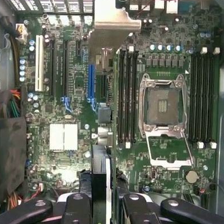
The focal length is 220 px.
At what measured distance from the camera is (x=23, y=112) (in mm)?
330

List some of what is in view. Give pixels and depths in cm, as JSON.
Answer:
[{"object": "thin dark gpu card", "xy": [102, 192], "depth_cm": 12.9}]

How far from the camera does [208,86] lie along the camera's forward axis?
372mm

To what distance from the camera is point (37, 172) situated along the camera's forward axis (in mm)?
352

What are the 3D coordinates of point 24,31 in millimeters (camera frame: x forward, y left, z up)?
(327, 133, 122)

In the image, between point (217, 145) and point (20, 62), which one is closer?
point (20, 62)

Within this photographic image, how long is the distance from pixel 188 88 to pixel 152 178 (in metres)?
0.156

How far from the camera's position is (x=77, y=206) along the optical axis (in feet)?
0.313

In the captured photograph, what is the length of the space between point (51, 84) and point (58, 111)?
0.045 m

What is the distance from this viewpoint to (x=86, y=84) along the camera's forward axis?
0.355 m

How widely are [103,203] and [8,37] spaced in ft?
0.901

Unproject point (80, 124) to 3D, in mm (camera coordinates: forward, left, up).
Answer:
(355, 51, -20)

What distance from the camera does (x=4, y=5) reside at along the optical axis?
0.299 m

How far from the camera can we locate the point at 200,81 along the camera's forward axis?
37.0 centimetres

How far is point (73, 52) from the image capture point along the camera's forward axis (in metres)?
0.352

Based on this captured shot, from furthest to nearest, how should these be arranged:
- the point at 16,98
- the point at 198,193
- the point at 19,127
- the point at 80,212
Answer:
the point at 198,193 → the point at 16,98 → the point at 19,127 → the point at 80,212

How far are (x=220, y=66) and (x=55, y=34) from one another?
0.271 meters

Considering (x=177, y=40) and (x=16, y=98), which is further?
(x=177, y=40)
